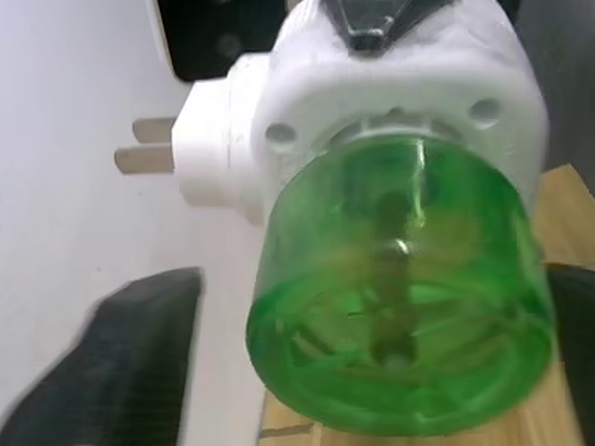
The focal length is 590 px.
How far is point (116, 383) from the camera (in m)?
0.066
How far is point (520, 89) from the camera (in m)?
0.096
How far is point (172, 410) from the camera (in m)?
0.082
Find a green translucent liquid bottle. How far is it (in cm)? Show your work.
Position in the image: (430, 332)
Endpoints: (399, 136), (399, 434)
Span in pixels = 434 - 136 = 298 px
Physical span ~ 4.6 cm
Depth = focal length * physical span / span in pixels = 590 * 4.6 / 298 = 9.1 cm
